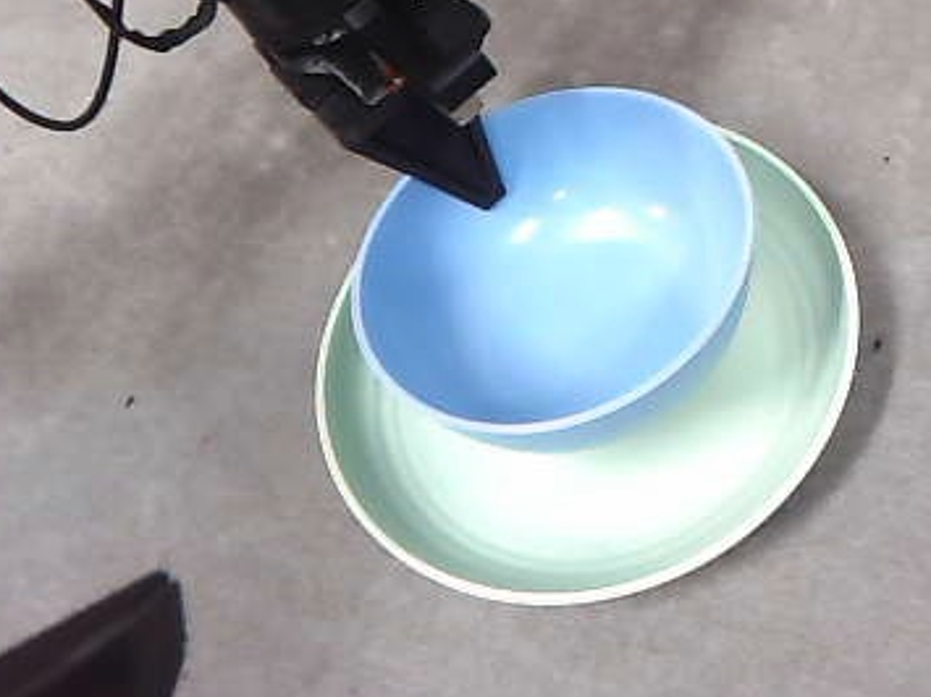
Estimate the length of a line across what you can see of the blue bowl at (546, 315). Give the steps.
Actual size: about 13.5 cm
Edges: (404, 392), (728, 147)
Size in pixels = sqrt((728 - 404)^2 + (392 - 147)^2) = 406 px
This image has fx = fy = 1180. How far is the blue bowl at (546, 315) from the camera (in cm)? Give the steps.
Distance = focal length * actual size / size in pixels = 1180 * 13.5 / 406 = 39.2 cm
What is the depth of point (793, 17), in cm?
50.6
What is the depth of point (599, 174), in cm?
42.8
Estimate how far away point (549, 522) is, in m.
0.414
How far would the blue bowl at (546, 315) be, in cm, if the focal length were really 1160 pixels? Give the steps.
Distance = focal length * actual size / size in pixels = 1160 * 13.5 / 406 = 38.6 cm
